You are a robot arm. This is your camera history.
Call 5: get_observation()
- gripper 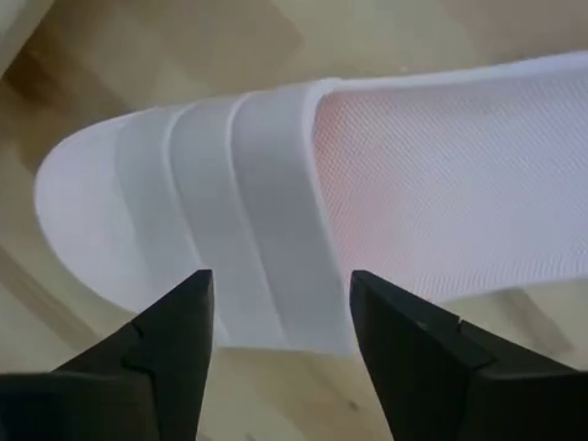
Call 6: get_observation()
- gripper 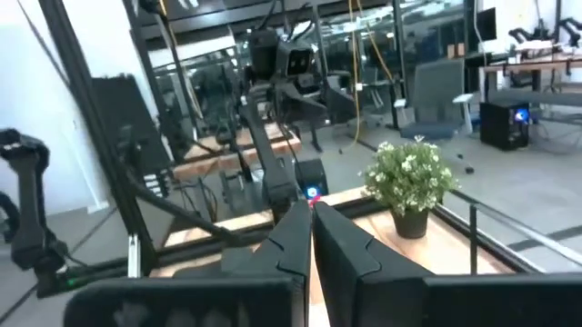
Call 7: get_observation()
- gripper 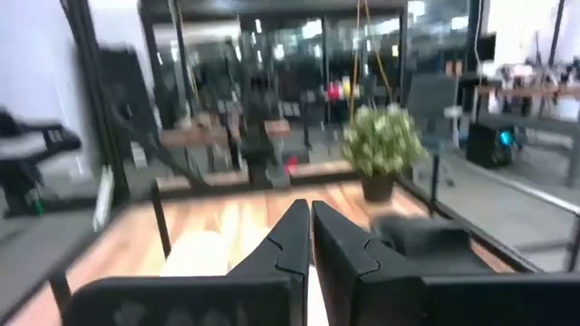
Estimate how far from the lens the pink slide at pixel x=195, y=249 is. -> That's 418 millimetres.
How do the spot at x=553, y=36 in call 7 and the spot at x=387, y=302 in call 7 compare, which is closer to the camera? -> The spot at x=387, y=302 in call 7, by the look of it.
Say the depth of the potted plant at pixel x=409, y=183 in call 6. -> Somewhere near 596 millimetres.
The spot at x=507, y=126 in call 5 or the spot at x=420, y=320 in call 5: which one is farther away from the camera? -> The spot at x=507, y=126 in call 5 is further away.
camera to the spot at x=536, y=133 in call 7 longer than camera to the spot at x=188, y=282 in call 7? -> yes
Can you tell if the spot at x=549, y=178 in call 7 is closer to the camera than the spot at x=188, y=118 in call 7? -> no
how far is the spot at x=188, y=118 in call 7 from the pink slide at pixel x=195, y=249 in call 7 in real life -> I'd say 1964 millimetres.
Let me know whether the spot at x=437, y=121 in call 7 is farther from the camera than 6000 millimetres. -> no
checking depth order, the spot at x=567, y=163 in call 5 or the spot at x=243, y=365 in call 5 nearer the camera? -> It's the spot at x=567, y=163 in call 5.
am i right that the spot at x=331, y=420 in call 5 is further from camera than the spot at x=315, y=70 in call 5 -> yes
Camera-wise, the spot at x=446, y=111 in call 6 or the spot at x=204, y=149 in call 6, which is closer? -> The spot at x=204, y=149 in call 6, I think.
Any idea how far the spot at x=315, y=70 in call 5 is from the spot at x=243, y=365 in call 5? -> Approximately 154 millimetres.
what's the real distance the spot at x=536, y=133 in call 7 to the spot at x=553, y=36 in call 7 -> The distance is about 1388 millimetres.
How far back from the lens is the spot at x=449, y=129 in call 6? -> That's 3008 millimetres.
